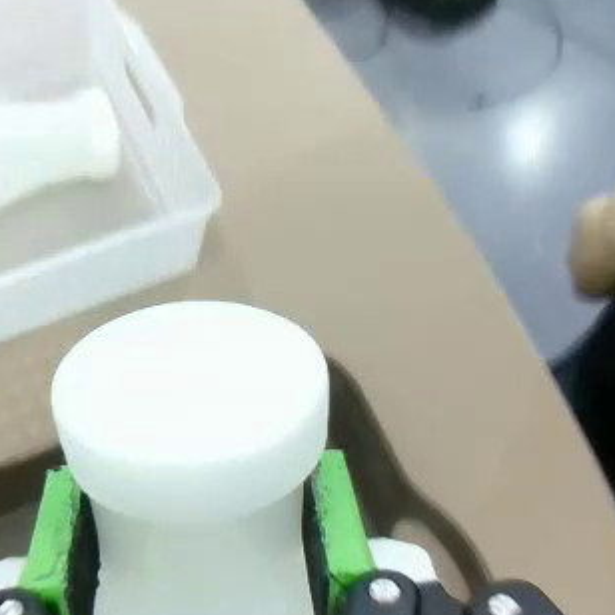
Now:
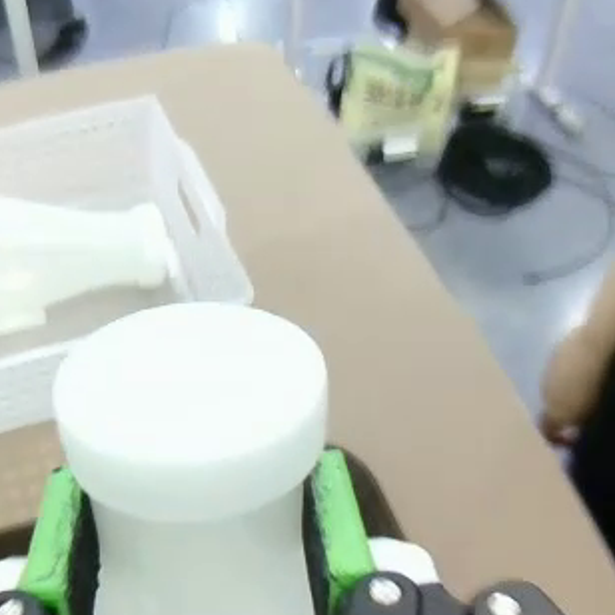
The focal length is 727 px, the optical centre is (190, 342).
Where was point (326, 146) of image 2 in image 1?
[276, 2]
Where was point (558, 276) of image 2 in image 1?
[504, 100]
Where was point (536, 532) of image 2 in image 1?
[518, 423]
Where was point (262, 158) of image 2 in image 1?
[210, 18]
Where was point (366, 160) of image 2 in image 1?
out of view
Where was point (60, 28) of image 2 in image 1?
out of view
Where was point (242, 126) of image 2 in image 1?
out of view
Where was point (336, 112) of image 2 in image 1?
out of view
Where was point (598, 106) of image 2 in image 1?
out of view
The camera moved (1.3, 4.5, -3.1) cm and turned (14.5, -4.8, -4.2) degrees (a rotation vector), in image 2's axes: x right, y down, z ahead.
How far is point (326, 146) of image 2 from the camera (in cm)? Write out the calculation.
Match in image 1: (276, 2)
Lens distortion: too large to triangulate
Depth ≈ 58.4 cm
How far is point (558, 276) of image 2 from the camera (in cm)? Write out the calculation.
Match in image 1: (504, 100)
Lens distortion: too large to triangulate
Depth ≈ 164.6 cm
